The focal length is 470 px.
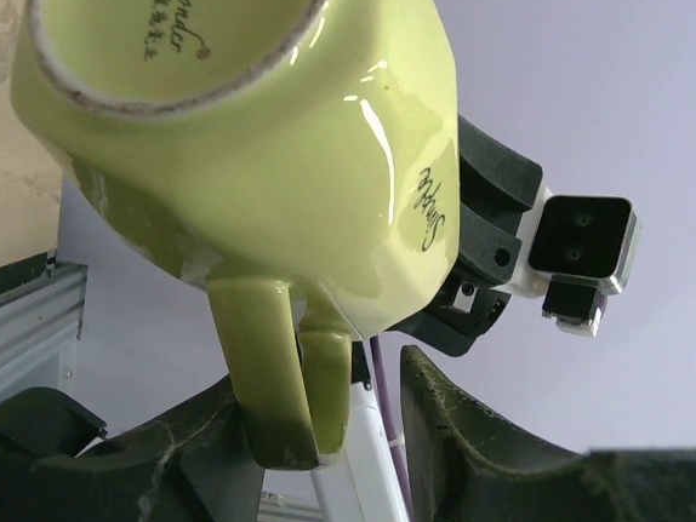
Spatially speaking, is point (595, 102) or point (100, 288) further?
point (100, 288)

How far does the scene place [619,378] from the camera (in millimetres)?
620

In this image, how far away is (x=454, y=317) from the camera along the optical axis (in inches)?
11.51

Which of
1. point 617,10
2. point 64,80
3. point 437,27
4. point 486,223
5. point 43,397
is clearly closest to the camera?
point 64,80

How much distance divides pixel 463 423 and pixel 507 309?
1.813 feet

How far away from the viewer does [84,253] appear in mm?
589

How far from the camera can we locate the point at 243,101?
61 millimetres

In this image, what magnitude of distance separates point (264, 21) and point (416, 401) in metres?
0.07

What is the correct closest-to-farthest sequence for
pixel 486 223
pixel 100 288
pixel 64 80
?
pixel 64 80, pixel 486 223, pixel 100 288

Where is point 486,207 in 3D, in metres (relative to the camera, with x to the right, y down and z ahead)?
(0.064, -0.024, 0.214)

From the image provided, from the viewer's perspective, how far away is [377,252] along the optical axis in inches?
3.79

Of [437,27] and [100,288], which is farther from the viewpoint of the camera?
[100,288]

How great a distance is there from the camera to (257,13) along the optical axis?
0.06 m

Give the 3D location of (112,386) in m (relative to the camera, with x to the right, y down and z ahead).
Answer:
(-0.314, 0.168, 0.631)

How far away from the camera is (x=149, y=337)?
61.6 cm

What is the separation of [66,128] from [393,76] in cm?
4.7

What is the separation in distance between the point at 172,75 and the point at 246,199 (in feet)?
0.06

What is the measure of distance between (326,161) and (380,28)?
0.02 metres

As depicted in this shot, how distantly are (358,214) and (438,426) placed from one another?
0.04m

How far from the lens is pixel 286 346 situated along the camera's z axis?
0.09 meters

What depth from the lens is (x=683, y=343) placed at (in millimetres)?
604

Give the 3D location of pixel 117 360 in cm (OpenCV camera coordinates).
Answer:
(-30.4, 13.1, 62.4)

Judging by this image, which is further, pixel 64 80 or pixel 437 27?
pixel 437 27
